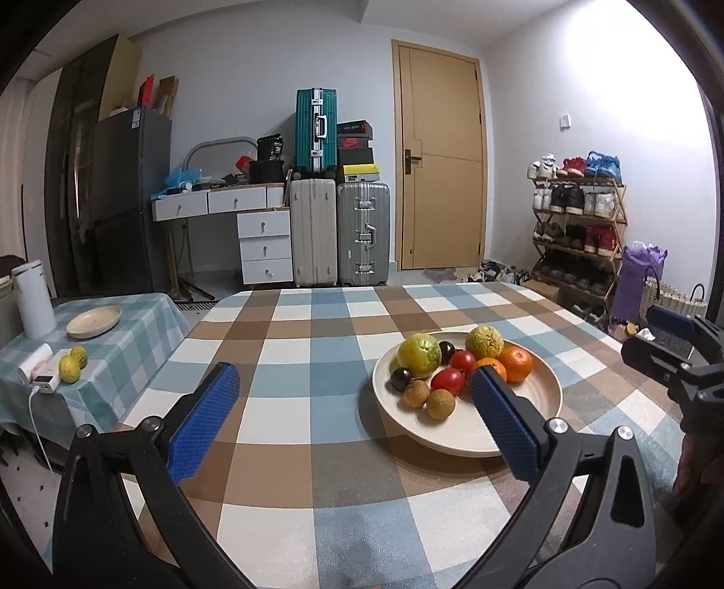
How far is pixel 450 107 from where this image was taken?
97.80 inches

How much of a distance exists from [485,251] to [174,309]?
3.22m

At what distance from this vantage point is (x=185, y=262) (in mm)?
2334

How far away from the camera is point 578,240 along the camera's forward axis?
1484 mm

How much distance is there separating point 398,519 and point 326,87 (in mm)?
2859

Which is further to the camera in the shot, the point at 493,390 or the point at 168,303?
the point at 168,303

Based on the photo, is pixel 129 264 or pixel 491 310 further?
pixel 129 264

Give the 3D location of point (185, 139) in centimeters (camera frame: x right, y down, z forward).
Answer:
(-156.1, -132.4, 196.3)

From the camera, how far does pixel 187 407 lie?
69 millimetres

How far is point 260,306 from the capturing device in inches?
22.37

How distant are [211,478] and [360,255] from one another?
75.59 inches

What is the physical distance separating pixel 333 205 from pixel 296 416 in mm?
1762

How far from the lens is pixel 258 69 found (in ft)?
6.25

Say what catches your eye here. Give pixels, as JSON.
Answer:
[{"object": "empty cream plate", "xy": [94, 321]}, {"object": "white kettle", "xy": [32, 298]}, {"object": "charger", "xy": [43, 378]}]

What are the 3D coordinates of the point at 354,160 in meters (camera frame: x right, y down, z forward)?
(-0.003, -0.931, 1.959)

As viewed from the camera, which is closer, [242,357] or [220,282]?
[242,357]

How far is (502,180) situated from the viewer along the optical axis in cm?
270.7

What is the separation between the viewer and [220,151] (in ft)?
6.63
